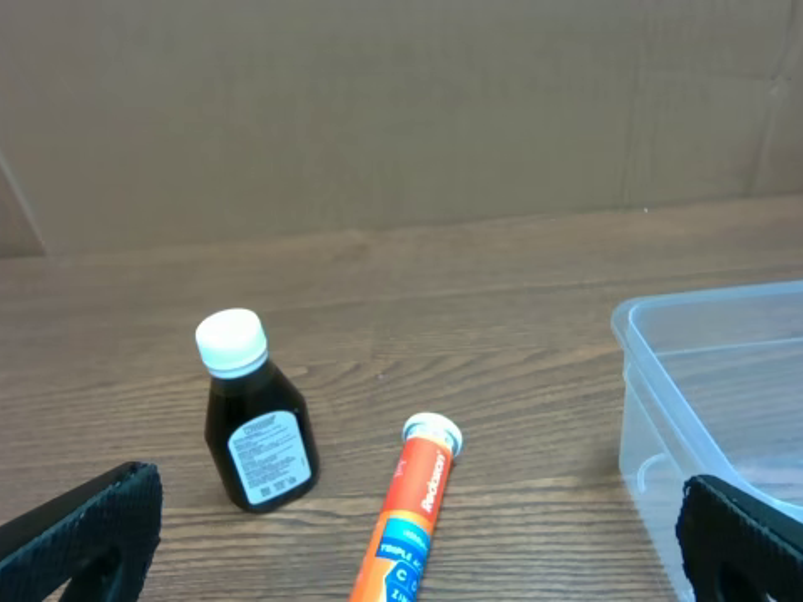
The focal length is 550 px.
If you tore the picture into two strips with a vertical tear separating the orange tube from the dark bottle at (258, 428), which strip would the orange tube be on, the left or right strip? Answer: Right
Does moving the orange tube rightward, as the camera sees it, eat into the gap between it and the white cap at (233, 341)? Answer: No
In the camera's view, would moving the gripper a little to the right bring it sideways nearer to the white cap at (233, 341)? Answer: No
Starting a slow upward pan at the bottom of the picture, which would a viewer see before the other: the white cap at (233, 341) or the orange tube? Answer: The orange tube
